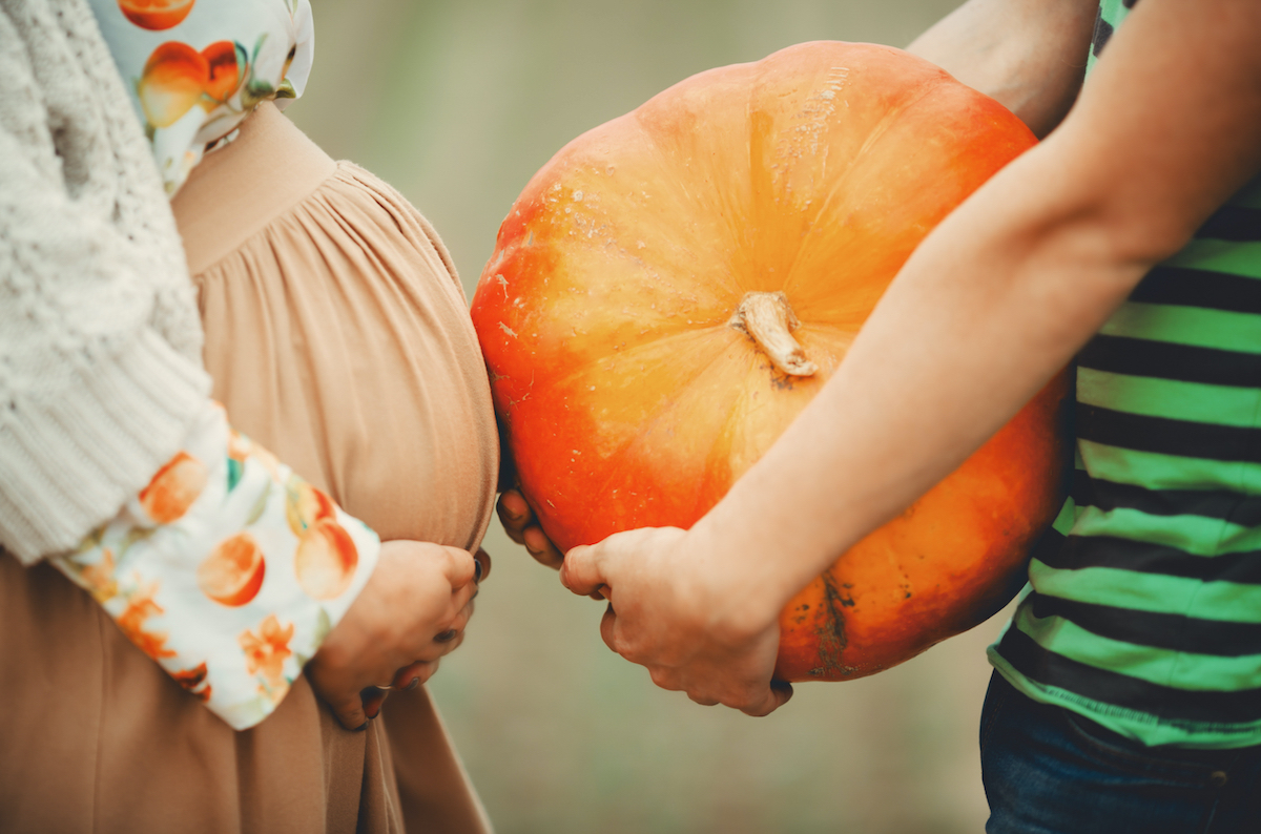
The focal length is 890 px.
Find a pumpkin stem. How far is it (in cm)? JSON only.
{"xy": [773, 330], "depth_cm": 52.0}
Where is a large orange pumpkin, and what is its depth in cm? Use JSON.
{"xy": [756, 326], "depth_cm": 52.4}
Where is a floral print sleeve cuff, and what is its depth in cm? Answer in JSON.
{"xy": [227, 570], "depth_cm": 41.9}
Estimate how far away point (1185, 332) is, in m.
0.417
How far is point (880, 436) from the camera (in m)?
0.395
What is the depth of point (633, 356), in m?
0.535
